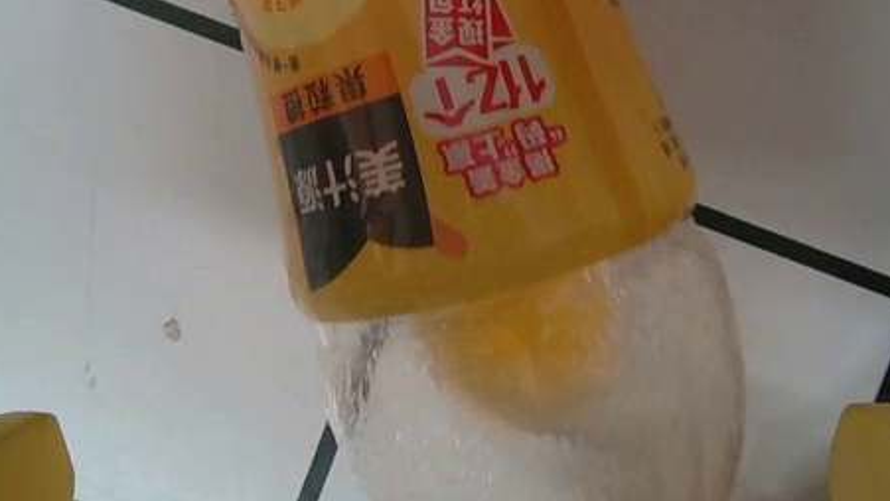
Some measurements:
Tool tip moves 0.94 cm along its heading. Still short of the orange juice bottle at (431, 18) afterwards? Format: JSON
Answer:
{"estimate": true}
